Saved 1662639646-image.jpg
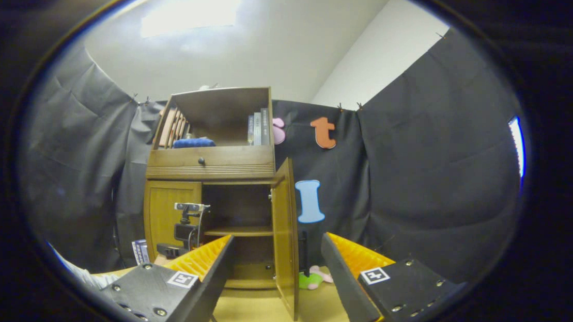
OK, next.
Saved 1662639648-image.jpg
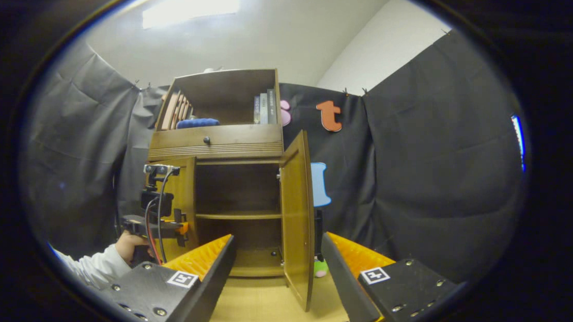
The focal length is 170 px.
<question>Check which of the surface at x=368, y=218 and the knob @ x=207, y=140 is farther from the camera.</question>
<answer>surface at x=368, y=218</answer>
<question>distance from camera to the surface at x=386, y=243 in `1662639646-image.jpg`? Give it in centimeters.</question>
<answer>82.7</answer>
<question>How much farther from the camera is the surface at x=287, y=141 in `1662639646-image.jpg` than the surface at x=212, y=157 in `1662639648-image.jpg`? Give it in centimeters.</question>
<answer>56.0</answer>
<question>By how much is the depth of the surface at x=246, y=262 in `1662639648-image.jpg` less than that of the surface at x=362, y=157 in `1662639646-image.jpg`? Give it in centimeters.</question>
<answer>57.3</answer>
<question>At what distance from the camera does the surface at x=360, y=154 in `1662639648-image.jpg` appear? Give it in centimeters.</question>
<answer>118.6</answer>
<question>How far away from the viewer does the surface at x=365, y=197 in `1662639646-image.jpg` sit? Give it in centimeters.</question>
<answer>106.5</answer>
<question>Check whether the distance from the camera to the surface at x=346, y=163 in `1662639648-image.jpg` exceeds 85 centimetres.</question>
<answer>Yes</answer>
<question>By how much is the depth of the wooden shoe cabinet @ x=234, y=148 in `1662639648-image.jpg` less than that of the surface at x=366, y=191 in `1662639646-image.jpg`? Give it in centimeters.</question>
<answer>48.6</answer>
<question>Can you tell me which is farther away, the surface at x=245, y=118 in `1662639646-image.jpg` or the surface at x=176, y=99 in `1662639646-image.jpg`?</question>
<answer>surface at x=245, y=118 in `1662639646-image.jpg`</answer>
